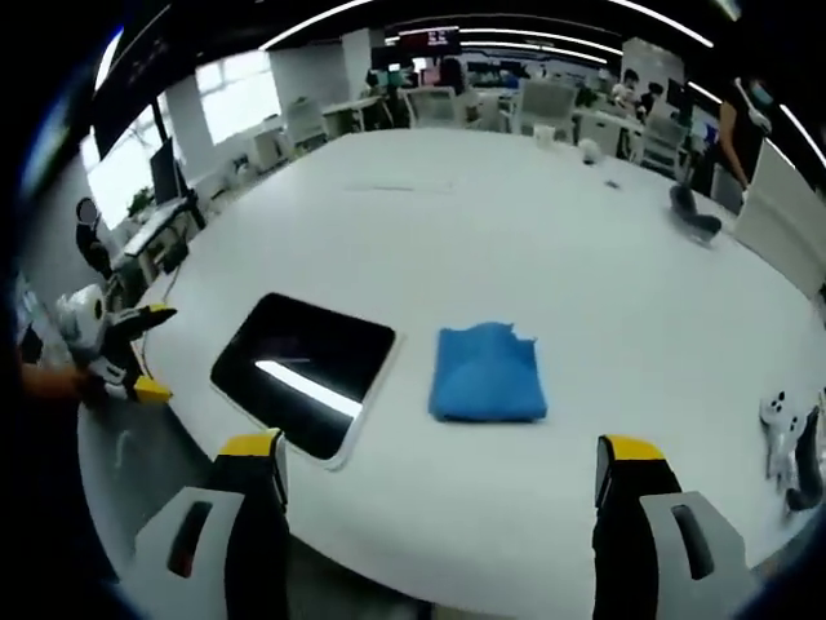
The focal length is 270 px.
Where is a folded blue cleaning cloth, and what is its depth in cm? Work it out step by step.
Location: (488, 372)
Edges: (434, 372), (537, 372)
Span in the image = 537 - 434 = 103 px
Actual span: about 10.0 cm
Distance = focal length * actual span / span in the image = 270 * 10.0 / 103 = 26.2 cm
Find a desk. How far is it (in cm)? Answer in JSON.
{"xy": [542, 233], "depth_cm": 40.2}
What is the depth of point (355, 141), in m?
0.929
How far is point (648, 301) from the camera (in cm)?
29.7
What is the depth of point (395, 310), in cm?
31.9
